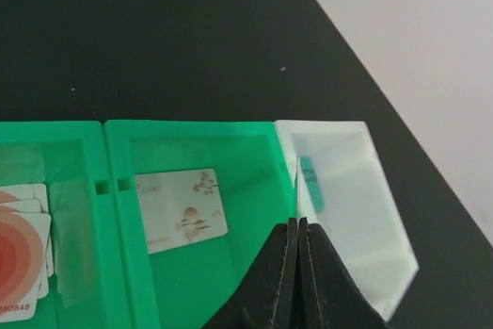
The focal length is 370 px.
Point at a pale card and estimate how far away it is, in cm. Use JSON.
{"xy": [180, 202], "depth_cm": 27.6}
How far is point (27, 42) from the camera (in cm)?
25.9
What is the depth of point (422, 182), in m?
0.56
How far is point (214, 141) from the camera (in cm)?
25.4
